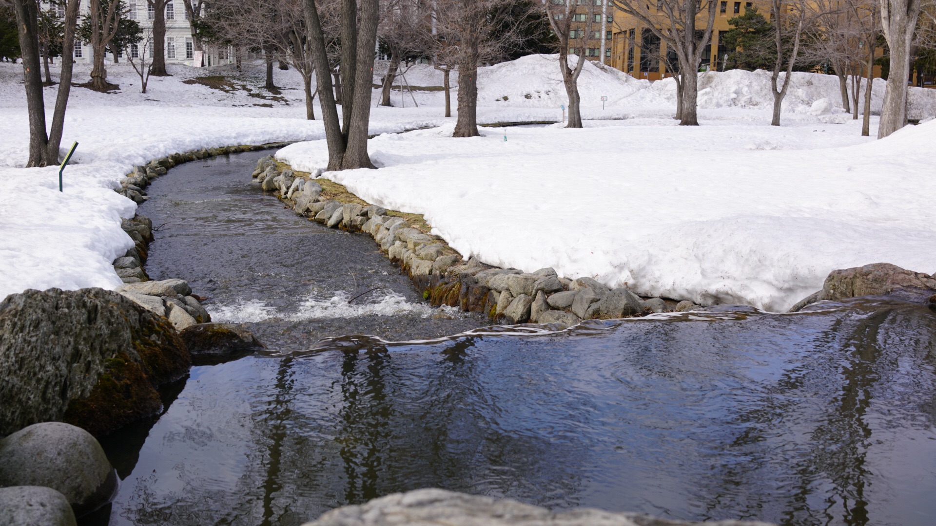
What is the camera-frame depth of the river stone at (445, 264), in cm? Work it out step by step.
Edges: (432, 274), (455, 255)
Physical size across the line of sight ≈ 38.6 cm
Apparent size = √((455 − 432)² + (274 − 255)²) = 30 px
Focal length ≈ 690 px
Distance from the camera = focal length × physical size ÷ apparent size = 690 × 38.6 ÷ 30 = 887.8 cm
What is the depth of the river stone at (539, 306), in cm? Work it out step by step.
Edges: (545, 294), (531, 322)
Physical size across the line of sight ≈ 33.2 cm
Apparent size = √((545 − 531)² + (322 − 294)²) = 31 px
Distance from the camera = focal length × physical size ÷ apparent size = 690 × 33.2 ÷ 31 = 739.0 cm
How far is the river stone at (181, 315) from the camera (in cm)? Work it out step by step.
Edges: (167, 302), (187, 327)
Physical size across the line of sight ≈ 30.9 cm
Apparent size = √((187 − 167)² + (327 − 302)²) = 32 px
Distance from the camera = focal length × physical size ÷ apparent size = 690 × 30.9 ÷ 32 = 666.3 cm
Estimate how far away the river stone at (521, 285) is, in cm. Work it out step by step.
Edges: (508, 278), (539, 278)
Physical size across the line of sight ≈ 35.8 cm
Apparent size = 539 − 508 = 31 px
Distance from the camera = focal length × physical size ÷ apparent size = 690 × 35.8 ÷ 31 = 796.8 cm
